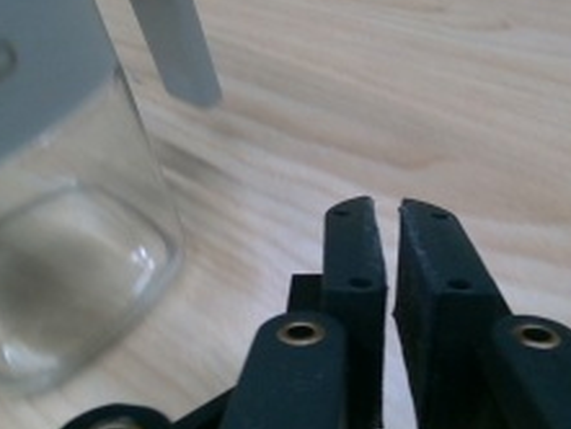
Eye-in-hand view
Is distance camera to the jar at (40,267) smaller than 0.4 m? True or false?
True.
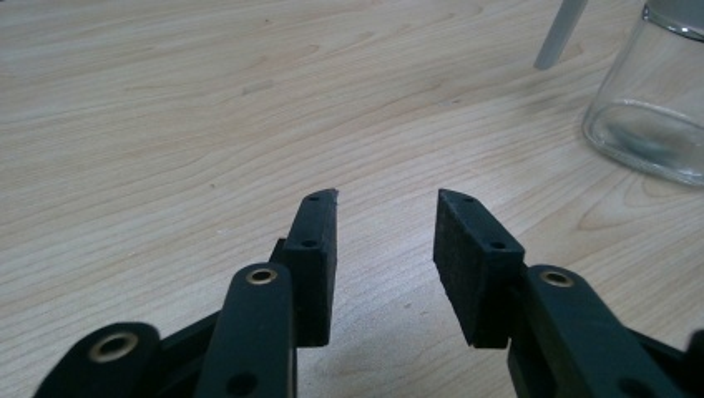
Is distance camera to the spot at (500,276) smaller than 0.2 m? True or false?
True.
